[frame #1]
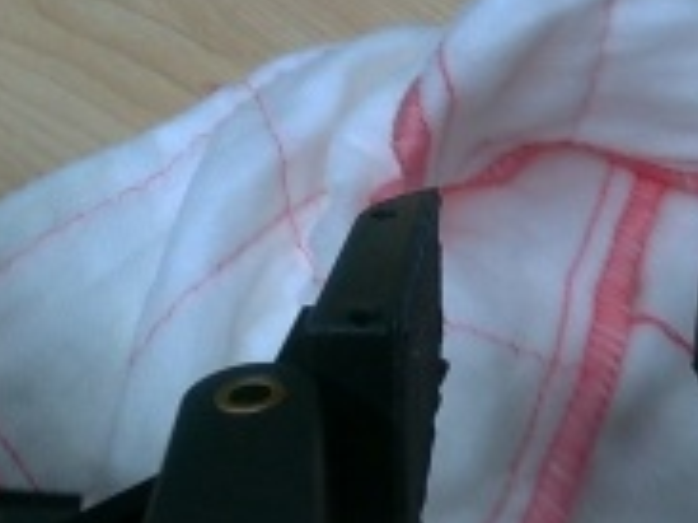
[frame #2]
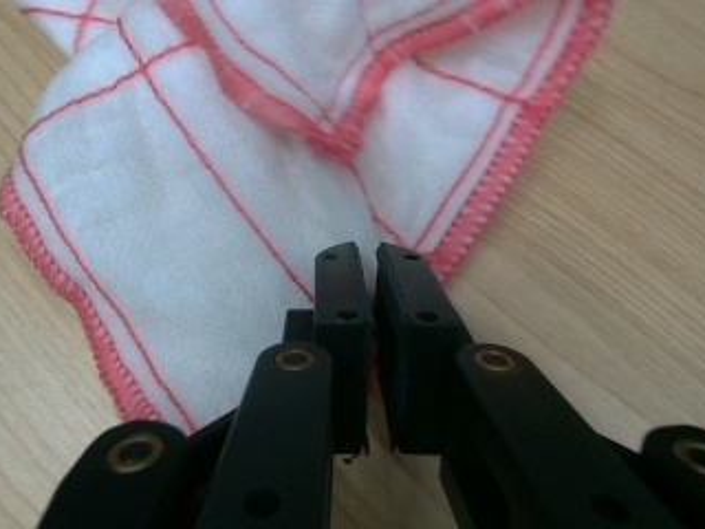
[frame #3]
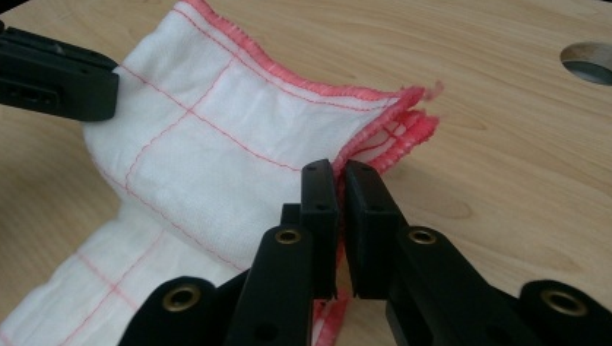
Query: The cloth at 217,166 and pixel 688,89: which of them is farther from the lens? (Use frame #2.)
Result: pixel 688,89
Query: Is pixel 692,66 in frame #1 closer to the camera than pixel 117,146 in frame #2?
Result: no
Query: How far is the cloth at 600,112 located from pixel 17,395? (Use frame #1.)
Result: 4.8 in
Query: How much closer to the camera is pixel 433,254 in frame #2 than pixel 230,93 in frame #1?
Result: 3.6 in
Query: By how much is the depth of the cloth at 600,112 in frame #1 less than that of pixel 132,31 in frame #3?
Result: 6.8 in
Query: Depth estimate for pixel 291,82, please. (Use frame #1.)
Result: 7.2 in
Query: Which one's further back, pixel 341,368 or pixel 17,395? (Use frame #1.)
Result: pixel 17,395
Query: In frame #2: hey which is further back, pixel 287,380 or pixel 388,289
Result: pixel 388,289
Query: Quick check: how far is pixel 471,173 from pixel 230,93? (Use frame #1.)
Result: 2.7 in
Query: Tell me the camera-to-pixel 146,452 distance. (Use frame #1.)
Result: 6.0 in
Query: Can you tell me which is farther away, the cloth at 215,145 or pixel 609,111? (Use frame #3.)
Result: pixel 609,111
